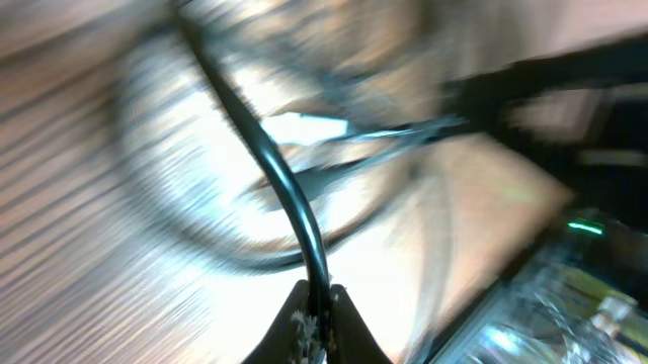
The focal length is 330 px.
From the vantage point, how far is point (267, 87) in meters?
0.140

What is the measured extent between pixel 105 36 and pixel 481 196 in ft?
0.927

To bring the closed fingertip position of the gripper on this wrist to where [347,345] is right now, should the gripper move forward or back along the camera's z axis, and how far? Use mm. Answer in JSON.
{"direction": "back", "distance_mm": 36}

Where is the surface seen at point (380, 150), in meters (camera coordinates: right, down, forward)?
(0.033, -0.019, 0.194)

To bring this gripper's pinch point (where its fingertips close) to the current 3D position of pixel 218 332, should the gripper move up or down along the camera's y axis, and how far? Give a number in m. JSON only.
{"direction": "down", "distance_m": 0.047}

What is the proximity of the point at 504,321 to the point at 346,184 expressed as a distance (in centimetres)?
29.5

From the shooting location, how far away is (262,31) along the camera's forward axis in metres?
0.131

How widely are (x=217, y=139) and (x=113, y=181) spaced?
0.041 meters

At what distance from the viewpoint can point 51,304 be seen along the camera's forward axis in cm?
12.4

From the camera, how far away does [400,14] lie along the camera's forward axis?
6.49 inches

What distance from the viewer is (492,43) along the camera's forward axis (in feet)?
0.707

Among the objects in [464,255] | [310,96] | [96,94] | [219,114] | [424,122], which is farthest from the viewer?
[464,255]

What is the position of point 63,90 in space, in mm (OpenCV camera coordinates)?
(-83, -29, 103)

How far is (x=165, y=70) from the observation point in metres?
0.117

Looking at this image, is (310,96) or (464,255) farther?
(464,255)

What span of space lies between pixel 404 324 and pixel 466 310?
0.095 m

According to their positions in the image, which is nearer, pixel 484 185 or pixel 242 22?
pixel 242 22

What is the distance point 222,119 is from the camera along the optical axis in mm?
135

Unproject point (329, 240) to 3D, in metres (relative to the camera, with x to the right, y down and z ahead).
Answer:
(0.003, 0.034, 0.198)

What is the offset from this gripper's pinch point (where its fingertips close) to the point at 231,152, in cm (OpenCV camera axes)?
(-3.9, -4.7, 4.7)

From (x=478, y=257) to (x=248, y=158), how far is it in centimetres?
27.7

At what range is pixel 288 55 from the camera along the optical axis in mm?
140

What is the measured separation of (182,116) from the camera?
126mm

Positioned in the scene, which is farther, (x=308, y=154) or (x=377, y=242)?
(x=377, y=242)

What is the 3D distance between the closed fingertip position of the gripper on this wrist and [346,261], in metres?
0.122

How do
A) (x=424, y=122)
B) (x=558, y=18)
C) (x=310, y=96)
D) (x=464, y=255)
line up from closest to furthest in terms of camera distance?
(x=310, y=96) → (x=424, y=122) → (x=558, y=18) → (x=464, y=255)

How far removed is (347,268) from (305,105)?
0.116m
